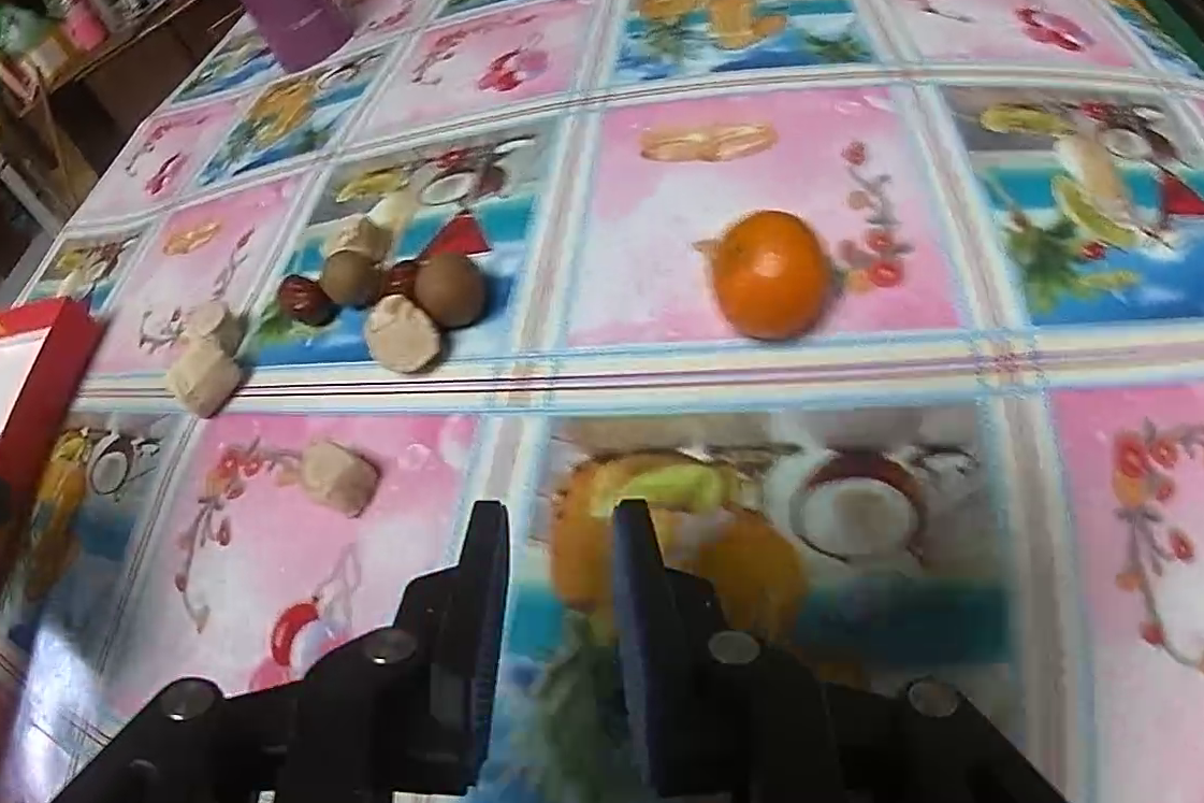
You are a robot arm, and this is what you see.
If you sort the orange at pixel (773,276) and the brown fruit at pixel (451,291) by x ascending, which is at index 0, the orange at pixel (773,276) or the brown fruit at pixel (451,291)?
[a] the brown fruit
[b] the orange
[a] the brown fruit

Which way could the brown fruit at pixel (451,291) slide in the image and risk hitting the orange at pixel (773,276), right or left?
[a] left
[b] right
[b] right

